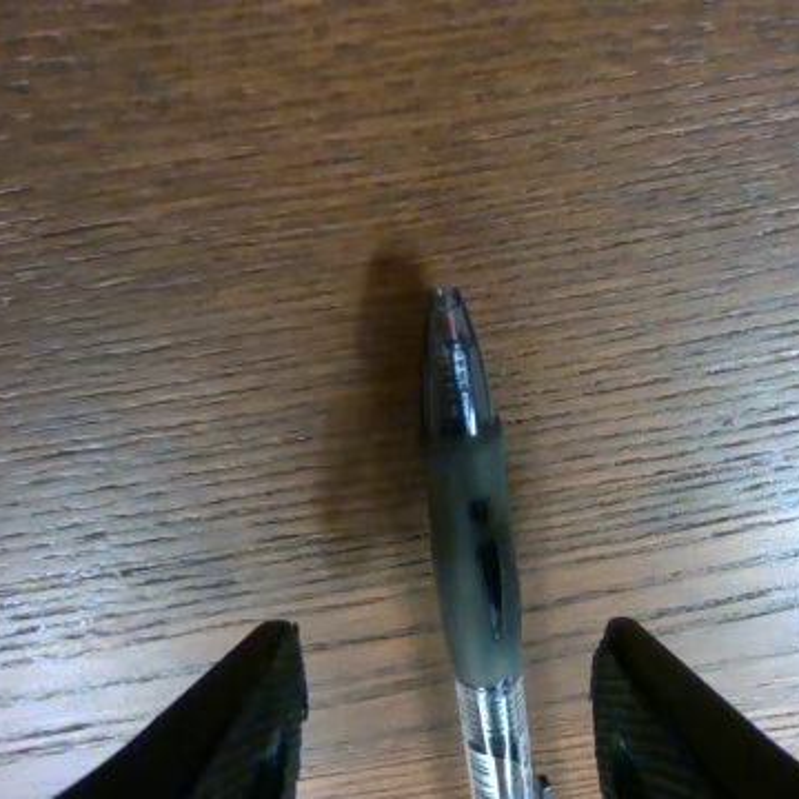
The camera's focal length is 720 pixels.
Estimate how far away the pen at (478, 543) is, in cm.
9.0
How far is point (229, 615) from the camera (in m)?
0.107
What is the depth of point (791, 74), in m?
0.082
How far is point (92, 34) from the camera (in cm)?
7.5
